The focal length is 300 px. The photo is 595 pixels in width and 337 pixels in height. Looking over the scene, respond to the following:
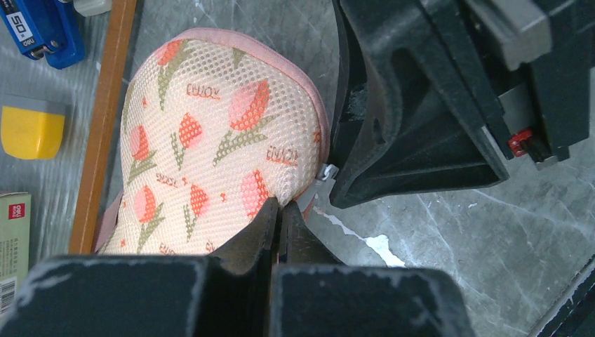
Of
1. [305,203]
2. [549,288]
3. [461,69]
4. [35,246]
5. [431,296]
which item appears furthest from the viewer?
[35,246]

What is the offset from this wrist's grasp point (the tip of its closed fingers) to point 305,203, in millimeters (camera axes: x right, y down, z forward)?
(11, -1, 3)

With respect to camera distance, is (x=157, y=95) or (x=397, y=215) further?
(x=397, y=215)

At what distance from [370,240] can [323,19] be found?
7.22 inches

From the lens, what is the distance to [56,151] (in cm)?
26.8

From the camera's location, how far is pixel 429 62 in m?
0.06

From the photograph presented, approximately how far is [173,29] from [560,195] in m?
0.34

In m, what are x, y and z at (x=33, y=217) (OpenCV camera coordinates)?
(-0.251, 0.045, 0.285)

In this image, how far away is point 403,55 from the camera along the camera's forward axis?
0.202ft

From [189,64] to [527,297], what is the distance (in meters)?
0.29

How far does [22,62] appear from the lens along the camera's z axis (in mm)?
288

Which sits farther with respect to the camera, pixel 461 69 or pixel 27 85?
pixel 27 85

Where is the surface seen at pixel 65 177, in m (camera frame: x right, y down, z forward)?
(-0.219, 0.007, 0.285)

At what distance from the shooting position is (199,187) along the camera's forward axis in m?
0.18

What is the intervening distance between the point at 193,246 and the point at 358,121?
124 mm

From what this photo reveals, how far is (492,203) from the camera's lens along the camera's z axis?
23.1cm

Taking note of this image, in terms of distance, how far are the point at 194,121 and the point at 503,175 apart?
6.01 inches

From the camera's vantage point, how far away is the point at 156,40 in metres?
0.27

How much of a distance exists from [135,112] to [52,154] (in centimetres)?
14.2

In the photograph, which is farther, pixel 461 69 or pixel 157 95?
pixel 157 95

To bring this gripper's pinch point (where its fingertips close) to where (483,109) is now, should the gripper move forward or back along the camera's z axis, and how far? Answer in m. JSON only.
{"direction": "back", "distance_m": 0.070}

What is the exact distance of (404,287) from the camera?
0.107 ft

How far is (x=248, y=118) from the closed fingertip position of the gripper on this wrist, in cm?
4.8

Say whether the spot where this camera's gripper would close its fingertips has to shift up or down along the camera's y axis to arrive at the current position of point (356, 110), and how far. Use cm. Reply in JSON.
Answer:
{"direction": "up", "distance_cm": 4.3}

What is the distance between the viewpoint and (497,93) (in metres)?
0.08

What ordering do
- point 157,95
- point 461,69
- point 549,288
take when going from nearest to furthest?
point 461,69 < point 157,95 < point 549,288

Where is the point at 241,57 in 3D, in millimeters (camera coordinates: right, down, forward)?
(-29, -60, 160)
